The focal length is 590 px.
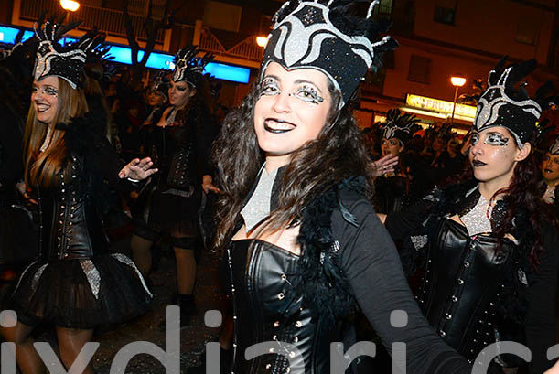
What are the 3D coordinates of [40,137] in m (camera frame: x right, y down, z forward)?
(-1.47, -0.30, 3.66)

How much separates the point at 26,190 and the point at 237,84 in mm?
24147

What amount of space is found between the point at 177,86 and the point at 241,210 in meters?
4.38

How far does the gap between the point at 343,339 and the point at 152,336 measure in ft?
13.0

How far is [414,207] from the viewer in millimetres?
3483

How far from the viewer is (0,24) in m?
24.7

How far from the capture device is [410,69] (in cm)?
3001

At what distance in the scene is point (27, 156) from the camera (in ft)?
12.1

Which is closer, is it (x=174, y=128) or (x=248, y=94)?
(x=248, y=94)

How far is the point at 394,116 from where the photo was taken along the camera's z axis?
9724 mm

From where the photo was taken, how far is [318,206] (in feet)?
6.05

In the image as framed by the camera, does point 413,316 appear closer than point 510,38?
Yes

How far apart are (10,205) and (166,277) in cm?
337

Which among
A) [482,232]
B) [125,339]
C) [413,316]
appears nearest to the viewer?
[413,316]

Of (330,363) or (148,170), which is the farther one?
(148,170)

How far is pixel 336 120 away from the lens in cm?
206

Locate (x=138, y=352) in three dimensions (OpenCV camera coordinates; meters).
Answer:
(-1.26, 1.49, 5.26)

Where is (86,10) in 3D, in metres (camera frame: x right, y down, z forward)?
(-8.47, -7.74, 26.15)

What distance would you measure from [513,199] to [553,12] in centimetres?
3427

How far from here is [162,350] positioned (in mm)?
5355

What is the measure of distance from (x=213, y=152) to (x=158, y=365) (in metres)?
2.99

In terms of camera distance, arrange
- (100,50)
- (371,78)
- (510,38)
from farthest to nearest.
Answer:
(510,38) > (100,50) > (371,78)

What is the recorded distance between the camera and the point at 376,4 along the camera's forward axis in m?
2.09
